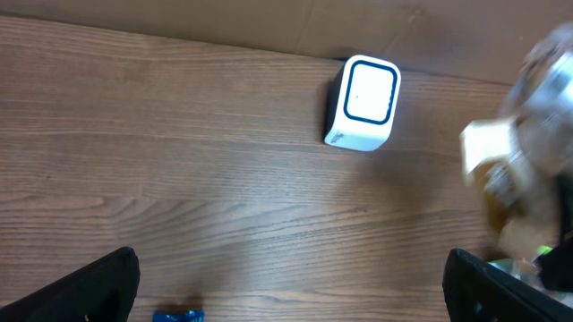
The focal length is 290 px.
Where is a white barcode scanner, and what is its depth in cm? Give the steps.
Position in the image: (363, 97)
Opposite edges: (353, 149), (370, 57)
Apparent span = √((370 − 353)² + (149 − 57)²) = 94 px
Actual span ≈ 13.9 cm
Depth = focal length × actual span / apparent span = 290 × 13.9 / 94 = 42.9 cm
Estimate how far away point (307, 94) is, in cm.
48.3
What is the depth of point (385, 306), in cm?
42.6
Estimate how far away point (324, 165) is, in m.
0.459
